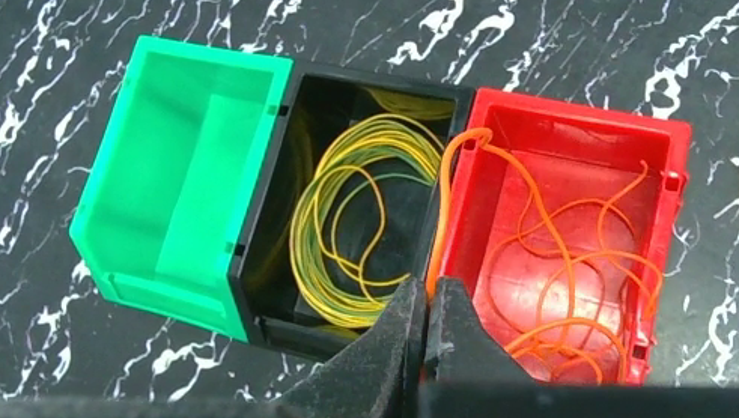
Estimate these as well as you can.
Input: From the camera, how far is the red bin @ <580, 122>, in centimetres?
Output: 34.7 cm
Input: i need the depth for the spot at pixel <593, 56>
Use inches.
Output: 17.0 in
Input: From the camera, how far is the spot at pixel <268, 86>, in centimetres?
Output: 45.5 cm
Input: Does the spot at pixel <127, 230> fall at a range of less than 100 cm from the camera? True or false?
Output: true
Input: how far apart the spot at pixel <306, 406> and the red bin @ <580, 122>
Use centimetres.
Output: 30.5 cm
